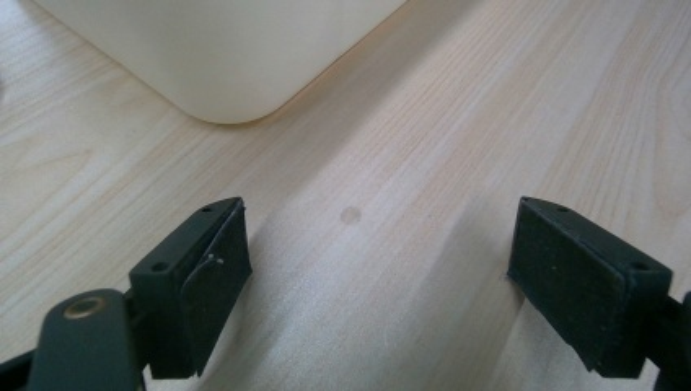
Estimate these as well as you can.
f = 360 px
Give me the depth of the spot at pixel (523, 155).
0.125m

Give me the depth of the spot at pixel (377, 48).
0.149m

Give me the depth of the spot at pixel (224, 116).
0.121m

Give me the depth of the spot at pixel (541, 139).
0.128m

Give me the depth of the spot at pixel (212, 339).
0.073m

